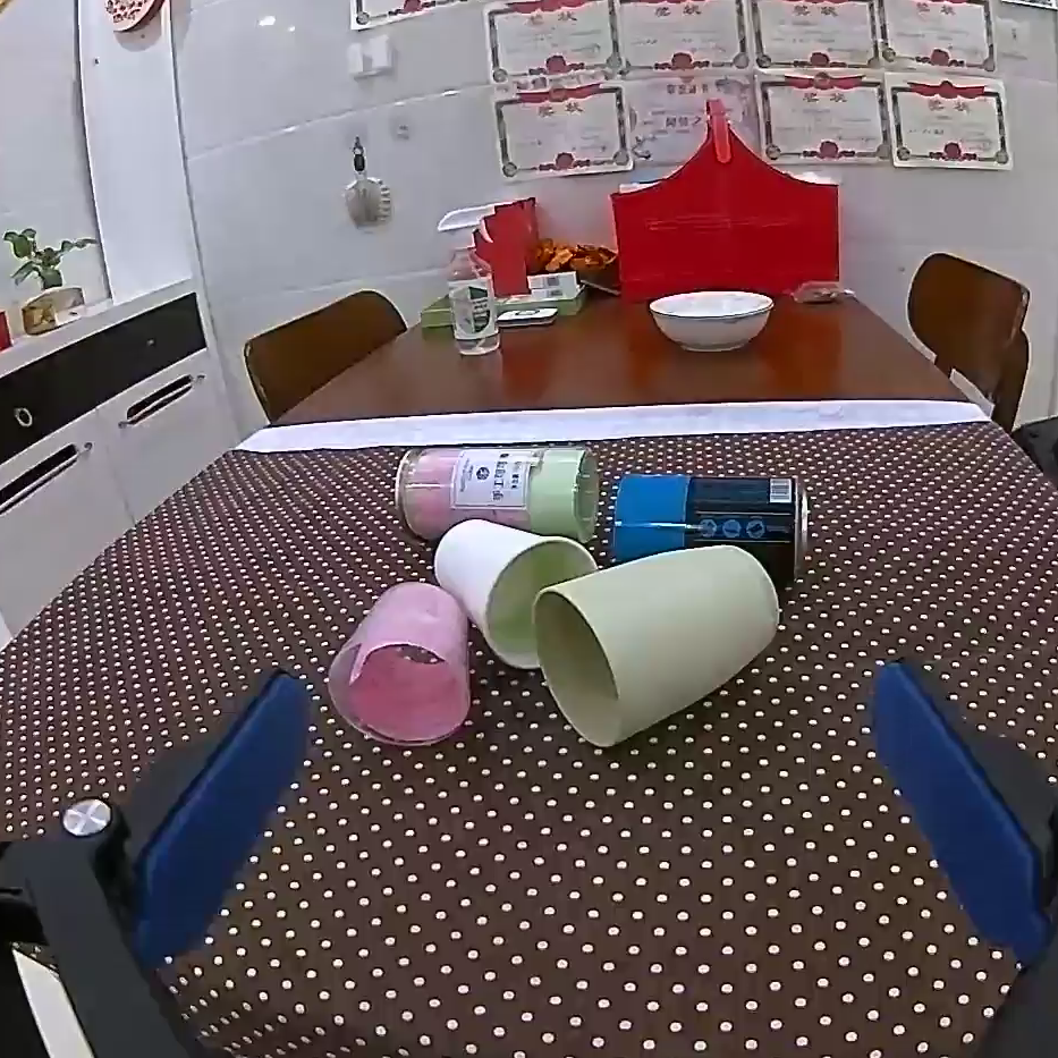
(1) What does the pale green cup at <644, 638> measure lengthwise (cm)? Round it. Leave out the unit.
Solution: 12
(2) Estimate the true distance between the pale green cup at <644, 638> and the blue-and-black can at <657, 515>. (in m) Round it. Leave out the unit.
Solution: 0.13
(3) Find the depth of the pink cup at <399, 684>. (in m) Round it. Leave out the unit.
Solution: 0.31
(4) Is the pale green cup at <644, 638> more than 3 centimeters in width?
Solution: Yes
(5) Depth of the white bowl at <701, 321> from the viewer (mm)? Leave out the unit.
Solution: 867
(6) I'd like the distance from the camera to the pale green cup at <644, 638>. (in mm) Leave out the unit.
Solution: 287
